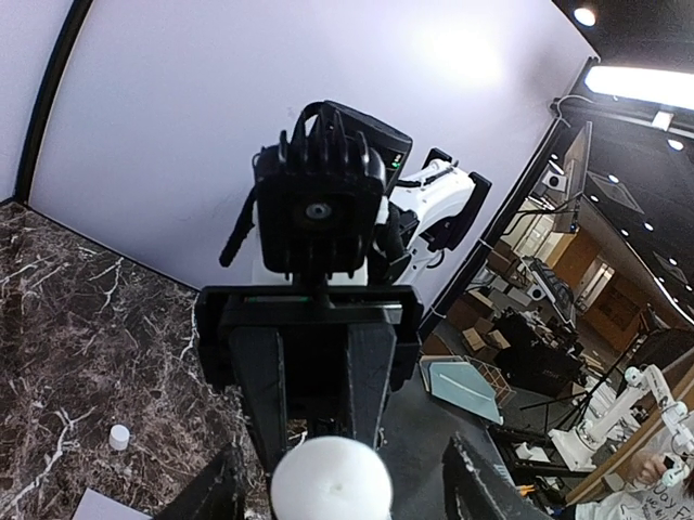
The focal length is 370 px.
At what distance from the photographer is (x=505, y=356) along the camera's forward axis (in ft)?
10.980

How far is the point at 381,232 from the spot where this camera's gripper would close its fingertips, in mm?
207

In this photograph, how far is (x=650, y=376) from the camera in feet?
2.267

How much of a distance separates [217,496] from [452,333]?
368.4 centimetres

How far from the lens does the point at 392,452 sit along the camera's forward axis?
594 mm

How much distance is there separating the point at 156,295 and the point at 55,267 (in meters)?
0.199

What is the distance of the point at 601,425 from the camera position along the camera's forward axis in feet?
2.581

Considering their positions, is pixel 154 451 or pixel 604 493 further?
pixel 604 493

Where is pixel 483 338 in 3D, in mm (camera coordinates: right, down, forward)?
(1462, 778, 3519)

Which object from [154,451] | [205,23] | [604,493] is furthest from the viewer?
[604,493]

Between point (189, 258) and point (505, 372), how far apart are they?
335.7 centimetres

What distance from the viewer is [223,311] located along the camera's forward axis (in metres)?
0.154

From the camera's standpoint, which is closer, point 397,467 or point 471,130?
point 397,467

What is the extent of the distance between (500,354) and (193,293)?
11.285 feet

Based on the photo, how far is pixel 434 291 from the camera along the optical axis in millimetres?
871

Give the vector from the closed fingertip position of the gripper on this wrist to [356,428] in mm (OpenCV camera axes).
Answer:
(4, 3, 27)

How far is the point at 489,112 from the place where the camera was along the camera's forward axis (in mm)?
693

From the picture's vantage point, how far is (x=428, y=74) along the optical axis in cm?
65.0

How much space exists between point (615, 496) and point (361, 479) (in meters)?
1.145

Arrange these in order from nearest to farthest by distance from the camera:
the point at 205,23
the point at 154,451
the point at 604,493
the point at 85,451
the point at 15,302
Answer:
the point at 85,451, the point at 154,451, the point at 15,302, the point at 205,23, the point at 604,493

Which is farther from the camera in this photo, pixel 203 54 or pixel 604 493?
pixel 604 493

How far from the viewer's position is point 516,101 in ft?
2.252

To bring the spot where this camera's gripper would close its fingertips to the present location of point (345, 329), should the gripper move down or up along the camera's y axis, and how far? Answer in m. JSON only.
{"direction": "up", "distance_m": 0.026}

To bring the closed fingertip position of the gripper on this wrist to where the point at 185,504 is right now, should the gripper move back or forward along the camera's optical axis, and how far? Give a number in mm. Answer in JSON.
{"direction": "back", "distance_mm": 33}

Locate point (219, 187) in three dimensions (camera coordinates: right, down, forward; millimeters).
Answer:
(-234, -145, 702)

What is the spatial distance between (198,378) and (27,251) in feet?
1.286

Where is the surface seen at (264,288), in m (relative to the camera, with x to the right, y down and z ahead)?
(-0.034, 0.012, 0.168)
